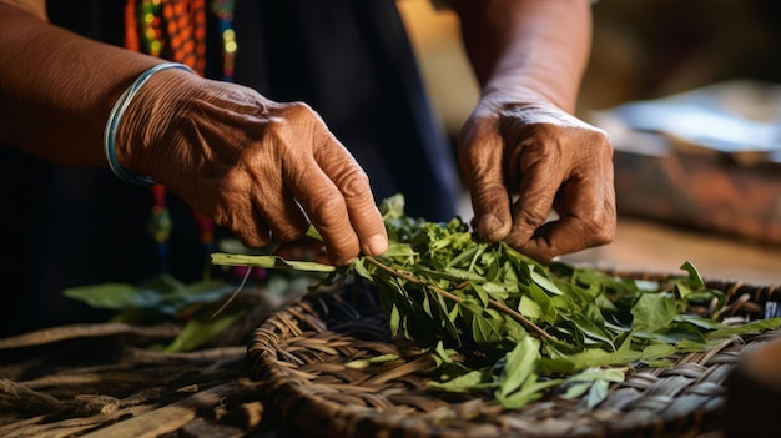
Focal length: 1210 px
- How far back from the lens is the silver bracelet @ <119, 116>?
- 65.7 cm.
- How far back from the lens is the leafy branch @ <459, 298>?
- 64.3 cm.
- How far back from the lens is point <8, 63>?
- 68.7 cm.
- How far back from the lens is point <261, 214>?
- 64.3 cm.
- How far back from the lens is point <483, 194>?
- 71.1 cm.
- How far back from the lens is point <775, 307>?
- 70.2 cm.
